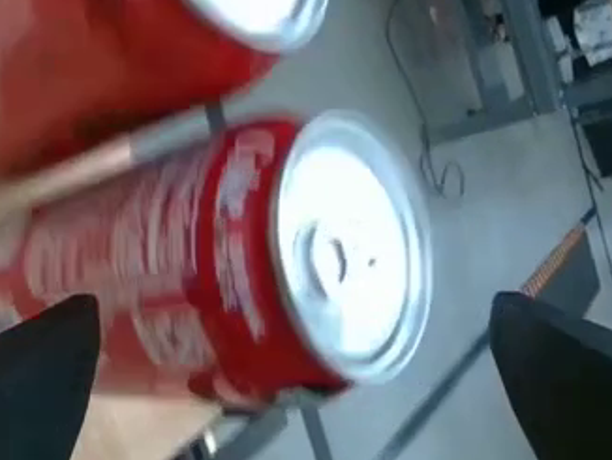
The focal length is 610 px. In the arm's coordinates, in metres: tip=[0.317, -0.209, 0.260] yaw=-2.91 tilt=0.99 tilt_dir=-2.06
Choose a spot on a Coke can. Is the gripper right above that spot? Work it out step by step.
Coke can: pixel (243, 250)
Spot straight below the gripper: (302, 312)
Gap right in the picture ≈ -0.010 m
Gap up in the picture ≈ 0.011 m
Picture right, in the arm's axes = (cos(yaw), sin(yaw)) = (cos(-2.91), sin(-2.91)) = (-0.973, -0.230)
Picture up, in the arm's axes = (-sin(yaw), cos(yaw)) = (0.230, -0.973)
Move = gap right × picture right + gap up × picture up = -0.010 × (-0.973, -0.230) + 0.011 × (0.230, -0.973) = (0.012, -0.008) m
Target = tip + move = (0.317, -0.209) + (0.012, -0.008) = (0.329, -0.217) m
Length of the move = √(0.012² + (-0.008)²) = 0.014 m
Lined up (within 0.02 m)? 0.014 < 0.02, so yes
